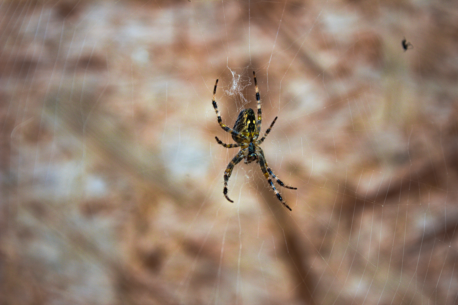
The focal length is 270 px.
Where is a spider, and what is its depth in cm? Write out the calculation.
Pixel: (249, 142)
Opposite edges: (217, 79), (290, 210)
Span in pixels = sqrt((290 - 217)**2 + (210 - 79)**2) = 150 px
True span ~ 3.5 cm
Distance from the camera = focal length * true span / span in pixels = 270 * 3.5 / 150 = 6.3 cm
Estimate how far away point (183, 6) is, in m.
0.06
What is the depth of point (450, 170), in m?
0.06
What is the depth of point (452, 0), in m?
0.06
